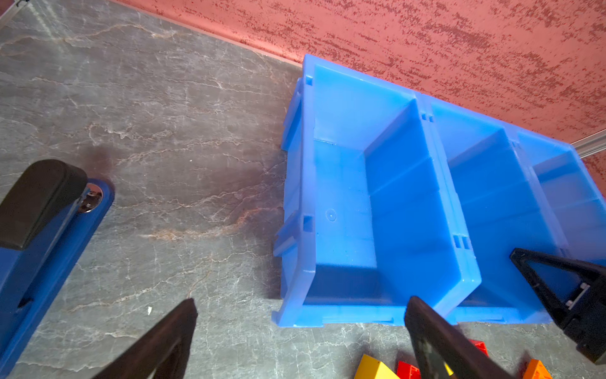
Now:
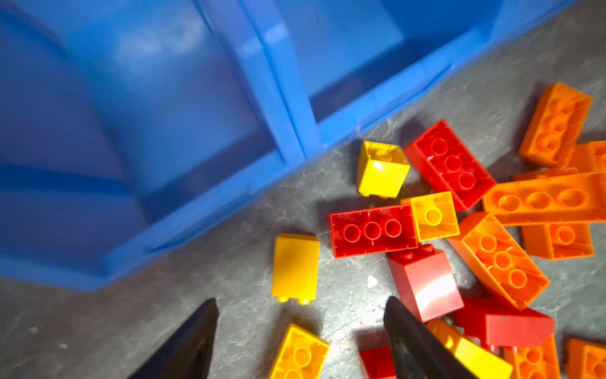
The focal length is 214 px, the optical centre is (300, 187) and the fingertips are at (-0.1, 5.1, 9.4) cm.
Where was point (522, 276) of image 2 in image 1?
out of view
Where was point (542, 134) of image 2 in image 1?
out of view
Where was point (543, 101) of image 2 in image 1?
[531, 368]
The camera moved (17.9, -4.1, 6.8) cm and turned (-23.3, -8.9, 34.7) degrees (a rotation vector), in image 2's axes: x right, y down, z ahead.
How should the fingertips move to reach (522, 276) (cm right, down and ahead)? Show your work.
Match in image 1: out of view, so can't triangulate
Depth by eye ≈ 16.2 cm
Right of the camera ≈ 16.9 cm
Down from the camera ≈ 6.3 cm
From the fingertips = (right, down, depth) - fingertips = (16.9, 6.3, 16.2) - (-0.1, 5.1, 9.4) = (17.0, 1.2, 6.8) cm
Is that point where the fingertips would close? no
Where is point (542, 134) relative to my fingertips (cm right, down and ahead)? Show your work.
Match in image 1: out of view, so can't triangulate
Depth by eye ≈ 18.3 cm
Right of the camera ≈ 20.8 cm
Down from the camera ≈ -4.3 cm
From the fingertips = (right, down, depth) - fingertips = (20.8, -4.3, 18.3) - (-0.1, 5.1, 9.4) = (20.9, -9.4, 8.9) cm
Is that point where the fingertips would close? no
